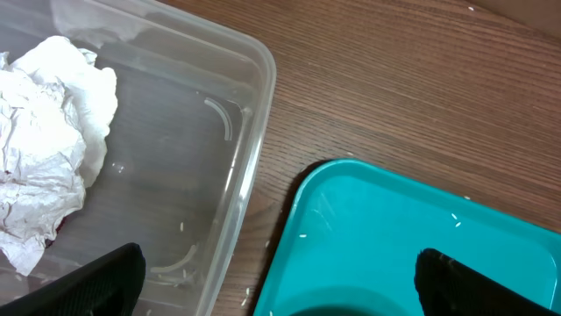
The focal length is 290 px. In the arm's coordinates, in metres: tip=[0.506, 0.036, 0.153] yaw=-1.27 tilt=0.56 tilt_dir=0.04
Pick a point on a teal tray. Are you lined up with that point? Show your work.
Teal tray: pixel (369, 216)
Spot straight below the gripper: (251, 212)
Offset right in the picture ≈ 0.108 m
Offset up in the picture ≈ -0.004 m
Picture right, in the arm's axes = (cos(yaw), sin(yaw)) = (cos(-1.27), sin(-1.27)) = (0.296, -0.955)
Picture up, in the arm's axes = (-sin(yaw), cos(yaw)) = (0.955, 0.296)
Move = offset right × picture right + offset up × picture up = 0.108 × (0.296, -0.955) + (-0.004) × (0.955, 0.296) = (0.028, -0.104) m
New position = tip + move = (0.506, 0.036) + (0.028, -0.104) = (0.534, -0.068) m
Length of the move = √(0.028² + (-0.104)²) = 0.108 m
Lined up (within 0.02 m)? 0.108 ≥ 0.02, so no
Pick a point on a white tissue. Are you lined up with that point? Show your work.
White tissue: pixel (57, 91)
Spot straight below the gripper: (251, 212)
Offset right in the picture ≈ -0.131 m
Offset up in the picture ≈ 0.084 m
Picture right, in the arm's axes = (cos(yaw), sin(yaw)) = (cos(-1.27), sin(-1.27)) = (0.296, -0.955)
Picture up, in the arm's axes = (-sin(yaw), cos(yaw)) = (0.955, 0.296)
Move = offset right × picture right + offset up × picture up = -0.131 × (0.296, -0.955) + 0.084 × (0.955, 0.296) = (0.041, 0.150) m
New position = tip + move = (0.506, 0.036) + (0.041, 0.150) = (0.547, 0.186) m
Length of the move = √(0.041² + 0.150²) = 0.156 m
Lined up (within 0.02 m)? 0.156 ≥ 0.02, so no
